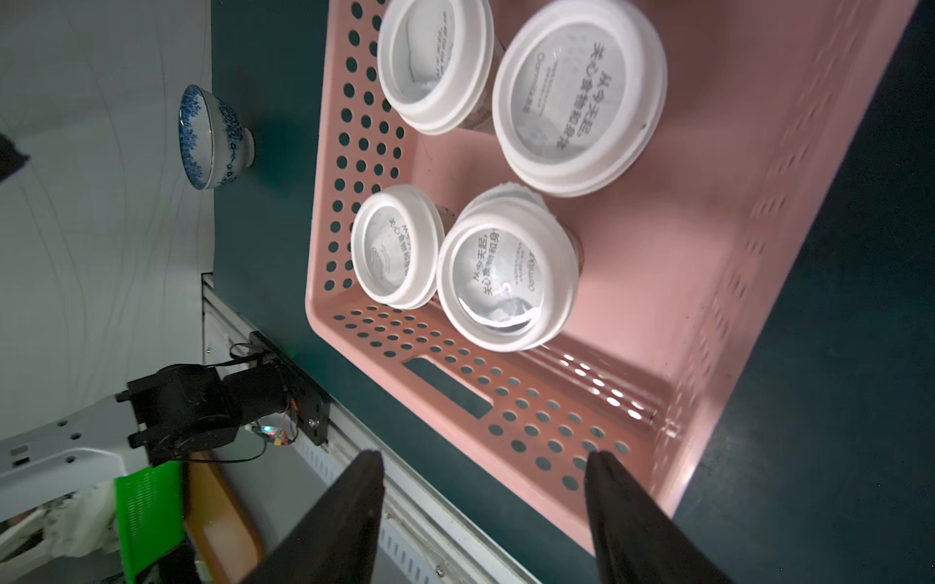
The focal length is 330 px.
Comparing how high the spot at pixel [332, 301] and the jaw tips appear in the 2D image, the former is higher.
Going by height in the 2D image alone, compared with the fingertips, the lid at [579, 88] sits higher.
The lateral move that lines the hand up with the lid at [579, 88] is 4.0 cm right.
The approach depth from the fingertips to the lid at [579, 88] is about 9.1 cm.
